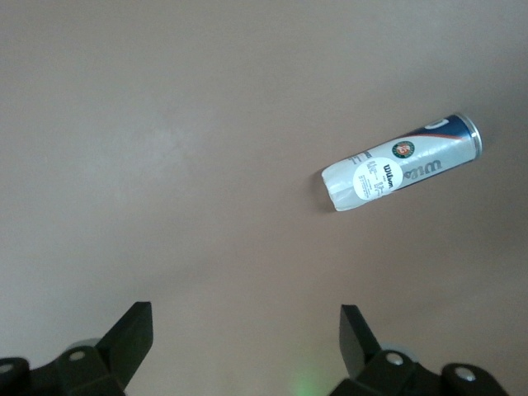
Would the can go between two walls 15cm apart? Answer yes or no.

Yes

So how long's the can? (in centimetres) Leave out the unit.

21.4

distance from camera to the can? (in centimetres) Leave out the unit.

43.4

